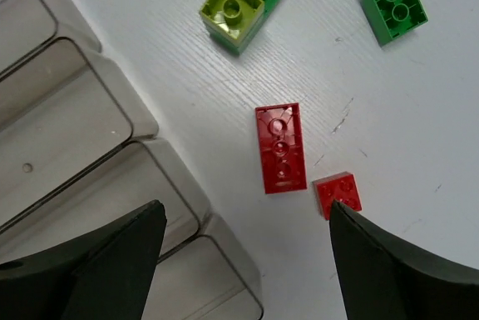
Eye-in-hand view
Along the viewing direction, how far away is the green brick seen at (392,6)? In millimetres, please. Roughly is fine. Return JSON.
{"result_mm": 245}
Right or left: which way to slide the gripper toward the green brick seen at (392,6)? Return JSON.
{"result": "right"}
